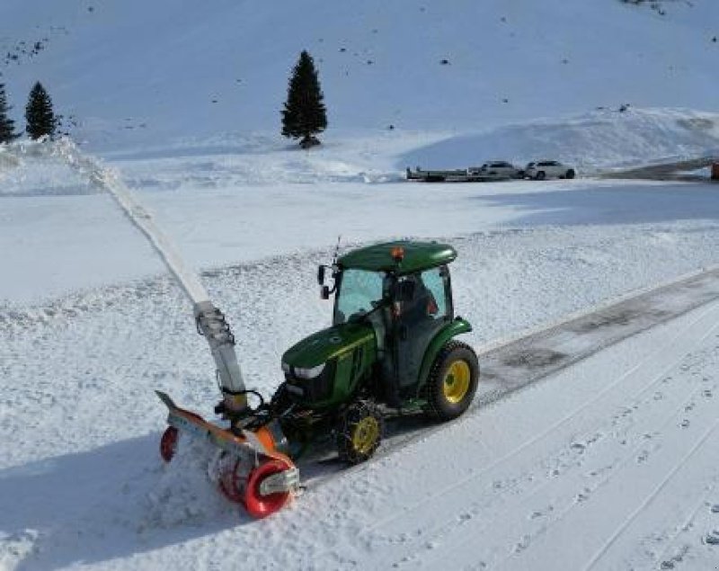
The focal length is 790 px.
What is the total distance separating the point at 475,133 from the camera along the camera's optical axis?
162ft

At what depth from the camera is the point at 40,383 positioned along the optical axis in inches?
401

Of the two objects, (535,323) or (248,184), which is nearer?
(535,323)

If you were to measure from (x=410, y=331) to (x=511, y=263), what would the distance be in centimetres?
906

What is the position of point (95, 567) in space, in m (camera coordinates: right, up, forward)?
(-2.11, -2.26, 6.33)

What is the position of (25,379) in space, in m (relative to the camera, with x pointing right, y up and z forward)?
(-4.36, -1.22, 10.32)

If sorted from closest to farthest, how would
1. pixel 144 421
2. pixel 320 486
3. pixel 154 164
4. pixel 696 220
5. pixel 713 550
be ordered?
pixel 713 550
pixel 320 486
pixel 144 421
pixel 696 220
pixel 154 164

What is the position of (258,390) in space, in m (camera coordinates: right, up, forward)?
(-1.29, -1.34, 10.05)

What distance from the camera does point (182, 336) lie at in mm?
12000

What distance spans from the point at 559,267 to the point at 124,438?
10959 mm

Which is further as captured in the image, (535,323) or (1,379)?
(535,323)

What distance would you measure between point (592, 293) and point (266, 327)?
6.56 metres

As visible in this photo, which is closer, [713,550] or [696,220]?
[713,550]

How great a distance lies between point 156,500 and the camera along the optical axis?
7086mm

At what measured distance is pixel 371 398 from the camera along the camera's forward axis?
8.32 m

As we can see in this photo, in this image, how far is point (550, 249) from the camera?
18344 mm

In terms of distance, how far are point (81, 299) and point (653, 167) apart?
117 feet

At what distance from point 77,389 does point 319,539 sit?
4.76m

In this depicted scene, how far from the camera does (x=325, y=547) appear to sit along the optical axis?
6539mm

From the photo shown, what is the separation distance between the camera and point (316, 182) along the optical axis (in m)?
36.3

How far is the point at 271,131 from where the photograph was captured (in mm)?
53906

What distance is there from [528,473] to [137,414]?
4592 millimetres

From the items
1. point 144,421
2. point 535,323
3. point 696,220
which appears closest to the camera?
point 144,421
